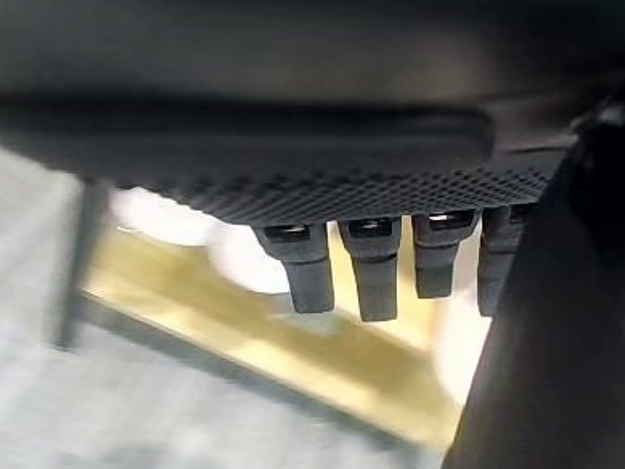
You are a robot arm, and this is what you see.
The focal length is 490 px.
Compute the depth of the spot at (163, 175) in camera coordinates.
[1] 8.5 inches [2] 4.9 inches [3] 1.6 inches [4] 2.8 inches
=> 4
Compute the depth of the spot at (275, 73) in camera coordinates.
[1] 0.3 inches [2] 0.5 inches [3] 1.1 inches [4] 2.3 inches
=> 4
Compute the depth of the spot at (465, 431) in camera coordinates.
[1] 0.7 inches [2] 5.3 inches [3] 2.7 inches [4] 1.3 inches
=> 3
